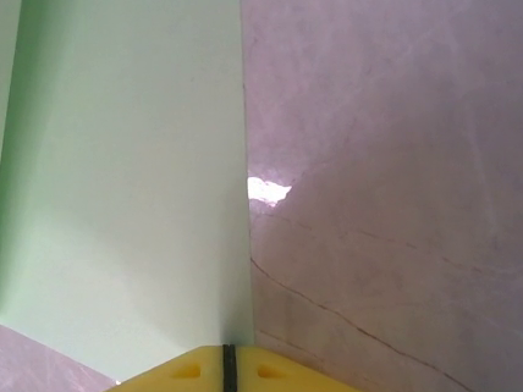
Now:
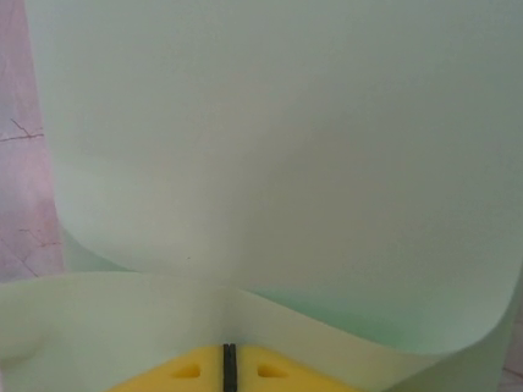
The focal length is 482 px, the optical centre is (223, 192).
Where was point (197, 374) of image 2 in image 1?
on the gripper
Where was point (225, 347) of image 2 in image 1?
on the gripper
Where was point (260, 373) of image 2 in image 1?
on the gripper
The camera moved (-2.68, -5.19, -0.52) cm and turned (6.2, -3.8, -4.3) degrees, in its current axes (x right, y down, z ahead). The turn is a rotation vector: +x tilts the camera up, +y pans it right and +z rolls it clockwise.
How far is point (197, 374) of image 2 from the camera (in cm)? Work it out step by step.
Same point in image 1: it moves with the camera, so can't triangulate
Estimated depth ≈ 8.0 cm
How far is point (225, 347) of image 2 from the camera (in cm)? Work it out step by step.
Same point in image 1: it moves with the camera, so can't triangulate
Estimated depth ≈ 9.0 cm
